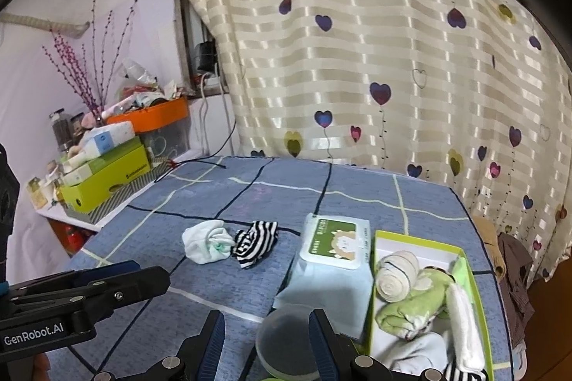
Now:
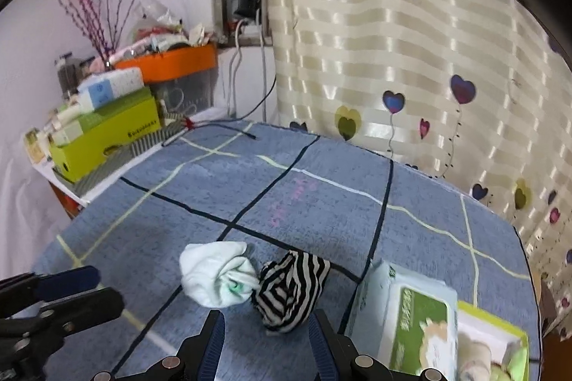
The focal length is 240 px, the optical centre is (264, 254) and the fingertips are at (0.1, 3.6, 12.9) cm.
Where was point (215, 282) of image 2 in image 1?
[206, 242]
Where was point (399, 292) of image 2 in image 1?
[322, 226]
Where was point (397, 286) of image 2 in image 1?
[321, 224]
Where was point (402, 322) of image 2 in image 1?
[323, 243]
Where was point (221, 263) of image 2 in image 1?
[208, 229]
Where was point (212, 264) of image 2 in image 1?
[203, 231]
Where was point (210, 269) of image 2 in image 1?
[202, 234]
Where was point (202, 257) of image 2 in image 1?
[196, 230]
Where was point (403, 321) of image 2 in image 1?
[323, 242]
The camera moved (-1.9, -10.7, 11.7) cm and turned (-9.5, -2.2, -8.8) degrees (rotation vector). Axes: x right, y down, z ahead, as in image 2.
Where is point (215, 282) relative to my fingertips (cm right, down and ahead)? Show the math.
Match in image 1: (206, 242)
Lens distortion: small
Without the rotation = (206, 242) rotated by (9.5, 2.2, 8.8) degrees = (220, 194)
Parallax in y = 194 - 282 = -88 px
Pixels from centre = 194 - 254 = -60 px
Depth = (focal length · move down - pixels from centre · move ahead) / parallax = (240 · (-10.7) - (-60) · 11.7) / (-88) = (-2568 - (-702)) / (-88) = -1866 / (-88) = 21.2 cm
Right of the camera ≈ -4.5 cm
Down from the camera ≈ 2.5 cm
From the fingertips = (right, down, depth) - fingertips = (-4.5, 2.5, 21.2) - (0.1, 3.6, 12.9) = (-4.6, -1.1, 8.3) cm
Between the fingers? no
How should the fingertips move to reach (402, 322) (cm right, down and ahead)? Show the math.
Match in image 1: (323, 243)
Lens distortion: too large to triangulate
Depth ≈ 14.3 cm
Right of the camera ≈ 9.7 cm
Down from the camera ≈ 4.8 cm
From the fingertips = (right, down, depth) - fingertips = (9.7, 4.8, 14.3) - (0.1, 3.6, 12.9) = (9.6, 1.2, 1.4) cm
Between the fingers? no
